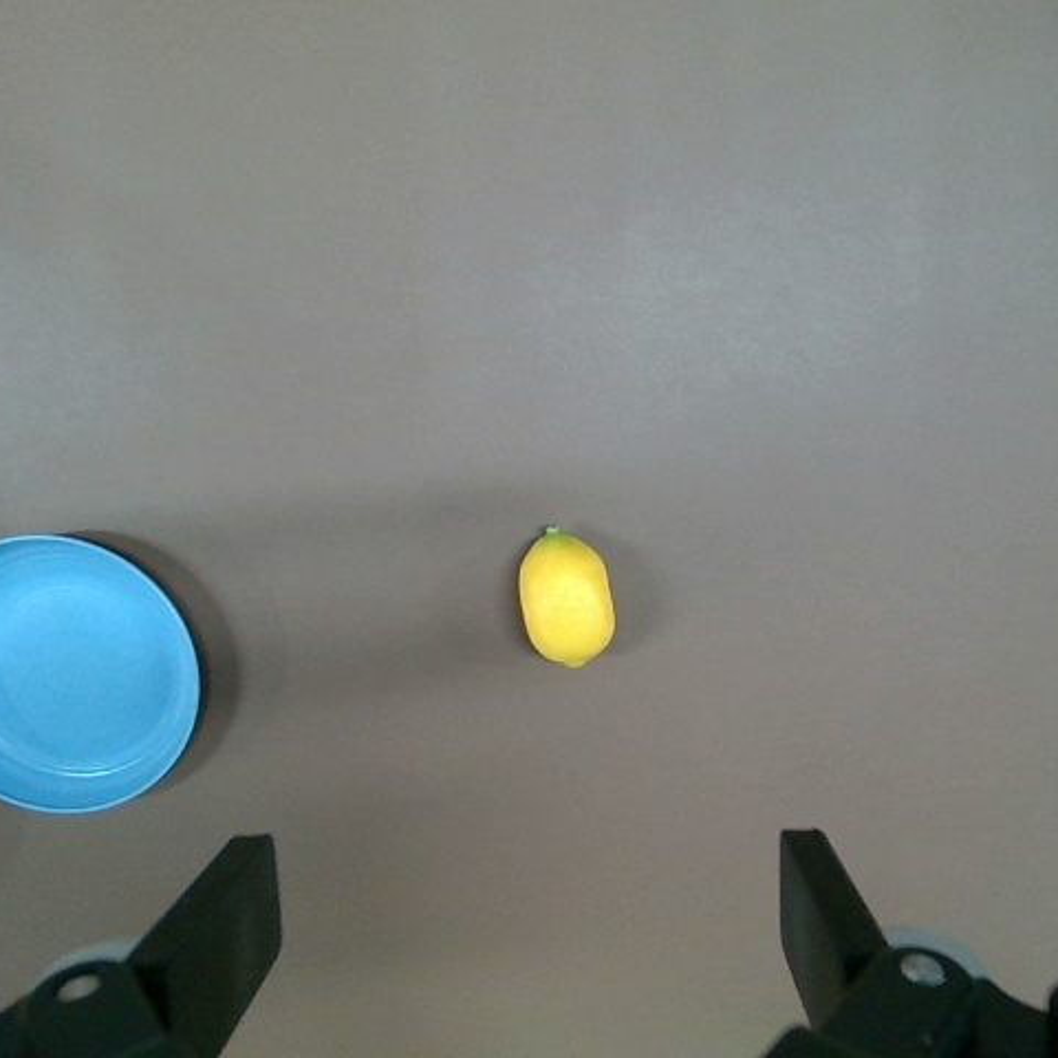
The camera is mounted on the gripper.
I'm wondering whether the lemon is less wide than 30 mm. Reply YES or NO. NO
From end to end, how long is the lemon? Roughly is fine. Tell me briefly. Approximately 93 mm.
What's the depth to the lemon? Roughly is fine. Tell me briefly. Around 536 mm.
